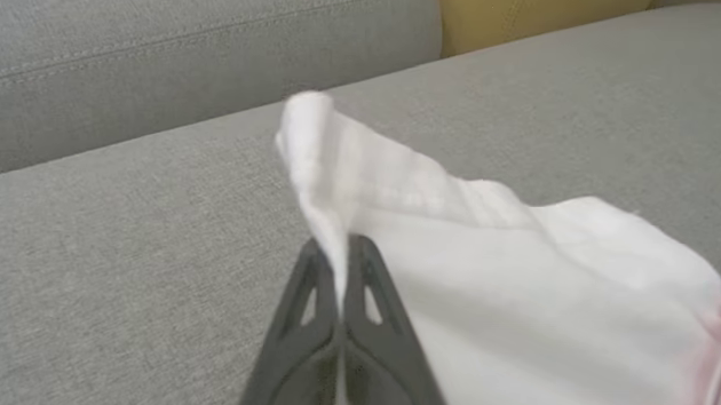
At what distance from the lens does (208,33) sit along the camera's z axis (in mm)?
405

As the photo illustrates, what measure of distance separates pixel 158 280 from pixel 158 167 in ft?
0.251

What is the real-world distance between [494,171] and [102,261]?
0.195 meters

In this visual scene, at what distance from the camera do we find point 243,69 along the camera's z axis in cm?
42.7

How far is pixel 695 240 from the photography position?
286mm

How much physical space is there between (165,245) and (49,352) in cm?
6.0

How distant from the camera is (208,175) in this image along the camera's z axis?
270 mm

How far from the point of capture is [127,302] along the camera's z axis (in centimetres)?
20.8

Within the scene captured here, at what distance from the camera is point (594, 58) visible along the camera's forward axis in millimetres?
418

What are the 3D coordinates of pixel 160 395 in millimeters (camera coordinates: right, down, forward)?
(-68, 66, 187)

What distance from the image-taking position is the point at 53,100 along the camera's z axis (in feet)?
1.154

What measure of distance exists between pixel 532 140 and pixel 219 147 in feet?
0.577

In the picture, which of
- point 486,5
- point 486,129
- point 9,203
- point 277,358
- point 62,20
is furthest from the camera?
point 486,5

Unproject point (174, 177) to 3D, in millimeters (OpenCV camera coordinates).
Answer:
(-90, -12, 267)

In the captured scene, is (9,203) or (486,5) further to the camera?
(486,5)

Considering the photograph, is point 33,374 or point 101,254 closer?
point 33,374

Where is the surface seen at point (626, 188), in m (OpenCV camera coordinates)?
(0.142, -0.008, 0.304)

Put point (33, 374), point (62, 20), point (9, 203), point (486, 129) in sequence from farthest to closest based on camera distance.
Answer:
point (62, 20)
point (486, 129)
point (9, 203)
point (33, 374)

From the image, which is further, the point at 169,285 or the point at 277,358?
the point at 169,285

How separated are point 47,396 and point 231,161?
0.452 ft

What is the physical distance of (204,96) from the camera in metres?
0.414

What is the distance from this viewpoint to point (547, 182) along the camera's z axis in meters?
0.297

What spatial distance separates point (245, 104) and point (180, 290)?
0.810 ft
